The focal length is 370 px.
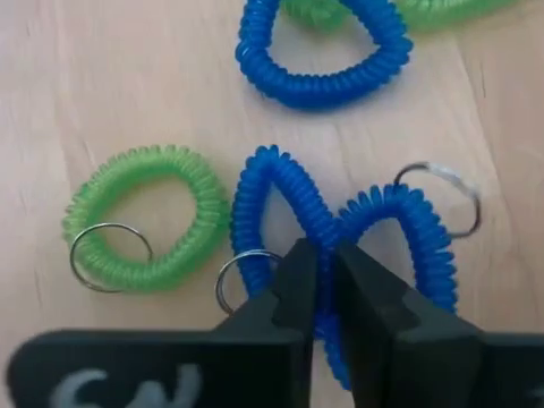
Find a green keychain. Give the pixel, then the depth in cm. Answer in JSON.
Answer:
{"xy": [146, 215], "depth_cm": 12.6}

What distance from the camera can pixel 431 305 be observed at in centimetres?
6.7

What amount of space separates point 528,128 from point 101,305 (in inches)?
6.15

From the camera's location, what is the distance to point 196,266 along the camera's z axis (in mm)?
120

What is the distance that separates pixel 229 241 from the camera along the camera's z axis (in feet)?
0.400

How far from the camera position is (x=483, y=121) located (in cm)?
12.1

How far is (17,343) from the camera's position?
0.126m

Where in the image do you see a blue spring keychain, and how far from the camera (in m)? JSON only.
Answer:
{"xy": [317, 220], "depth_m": 0.107}

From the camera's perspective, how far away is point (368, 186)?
0.395 ft

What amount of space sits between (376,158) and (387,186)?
0.015 m

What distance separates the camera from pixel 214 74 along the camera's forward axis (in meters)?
0.127

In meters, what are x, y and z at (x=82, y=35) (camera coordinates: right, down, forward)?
(-0.067, -0.060, 0.132)

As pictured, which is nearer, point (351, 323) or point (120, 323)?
point (351, 323)

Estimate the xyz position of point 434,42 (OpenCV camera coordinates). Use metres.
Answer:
(0.055, -0.055, 0.122)

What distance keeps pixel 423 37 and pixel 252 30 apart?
2.27 inches

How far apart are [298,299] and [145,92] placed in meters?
0.096

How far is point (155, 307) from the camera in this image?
0.405 ft

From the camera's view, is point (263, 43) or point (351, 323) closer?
point (351, 323)
